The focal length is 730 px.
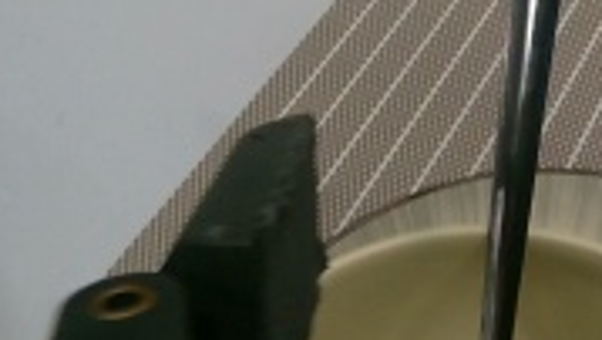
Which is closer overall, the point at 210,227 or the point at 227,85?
the point at 210,227

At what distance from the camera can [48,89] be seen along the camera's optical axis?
0.848ft

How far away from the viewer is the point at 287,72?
25.3cm

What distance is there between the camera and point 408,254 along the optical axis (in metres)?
0.14

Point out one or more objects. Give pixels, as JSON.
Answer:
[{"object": "spoon", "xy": [522, 102]}]

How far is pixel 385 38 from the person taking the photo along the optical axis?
25.6 cm

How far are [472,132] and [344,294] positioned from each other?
10.9 cm

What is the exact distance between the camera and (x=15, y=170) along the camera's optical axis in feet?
0.80

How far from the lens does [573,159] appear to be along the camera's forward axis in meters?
0.23

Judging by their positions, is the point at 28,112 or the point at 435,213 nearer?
the point at 435,213

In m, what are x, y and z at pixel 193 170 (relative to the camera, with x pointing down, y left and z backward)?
(0.000, 0.033, -0.237)

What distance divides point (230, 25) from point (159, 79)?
3.2cm

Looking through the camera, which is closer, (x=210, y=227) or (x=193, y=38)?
(x=210, y=227)

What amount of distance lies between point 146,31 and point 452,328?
164mm

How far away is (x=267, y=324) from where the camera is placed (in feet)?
0.25

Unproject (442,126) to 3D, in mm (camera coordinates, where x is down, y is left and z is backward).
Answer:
(-14, -47, -236)

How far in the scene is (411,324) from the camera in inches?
6.04

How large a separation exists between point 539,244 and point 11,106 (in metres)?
0.19
